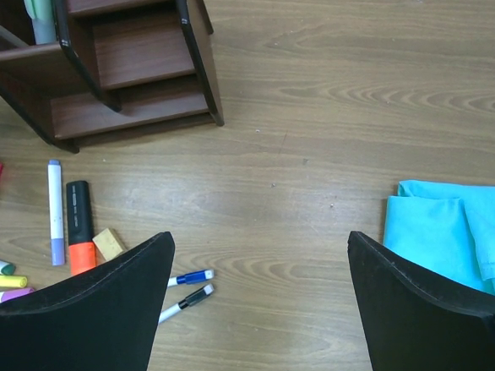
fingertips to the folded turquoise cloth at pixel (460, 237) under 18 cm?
no
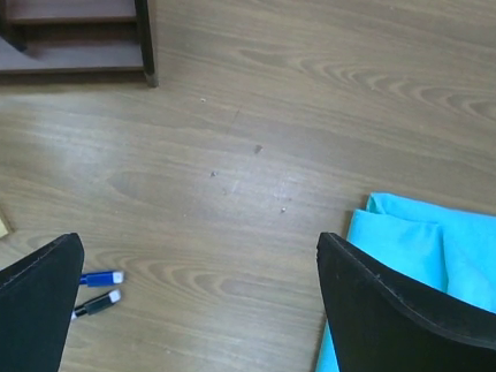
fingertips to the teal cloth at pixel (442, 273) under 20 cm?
no
